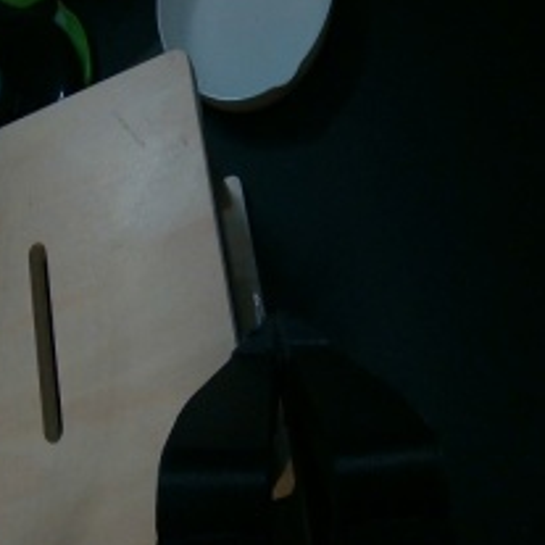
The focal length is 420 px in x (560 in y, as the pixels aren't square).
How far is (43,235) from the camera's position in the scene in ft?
0.535

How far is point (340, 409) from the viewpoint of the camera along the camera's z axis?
85 mm

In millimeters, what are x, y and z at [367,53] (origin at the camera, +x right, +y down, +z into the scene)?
(62, -108, 276)

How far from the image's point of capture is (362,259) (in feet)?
0.832

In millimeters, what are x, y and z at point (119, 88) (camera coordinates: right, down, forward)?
(-63, -57, 170)

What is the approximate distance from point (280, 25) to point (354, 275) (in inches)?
5.44

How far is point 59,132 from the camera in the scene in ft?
0.559

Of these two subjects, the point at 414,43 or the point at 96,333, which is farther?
the point at 414,43

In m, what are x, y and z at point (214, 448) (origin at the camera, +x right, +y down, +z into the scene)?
(-0.011, 0.024, 0.075)

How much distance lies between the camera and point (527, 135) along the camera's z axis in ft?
0.826

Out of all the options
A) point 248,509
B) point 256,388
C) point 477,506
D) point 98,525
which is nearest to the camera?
point 248,509

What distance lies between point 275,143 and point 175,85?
4.59 inches

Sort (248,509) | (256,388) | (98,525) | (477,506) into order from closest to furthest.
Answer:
(248,509), (256,388), (98,525), (477,506)

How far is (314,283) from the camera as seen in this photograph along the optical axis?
0.255m

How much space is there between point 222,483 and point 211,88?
9.63 inches

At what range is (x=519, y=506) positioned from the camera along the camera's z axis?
219mm

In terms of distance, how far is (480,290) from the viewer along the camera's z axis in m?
0.241

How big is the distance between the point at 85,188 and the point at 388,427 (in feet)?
0.453

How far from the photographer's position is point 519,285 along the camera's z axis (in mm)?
238

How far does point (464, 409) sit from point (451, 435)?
13 millimetres

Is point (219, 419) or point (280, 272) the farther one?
point (280, 272)

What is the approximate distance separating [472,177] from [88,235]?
21.6 centimetres

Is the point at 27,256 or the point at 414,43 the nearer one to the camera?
the point at 27,256
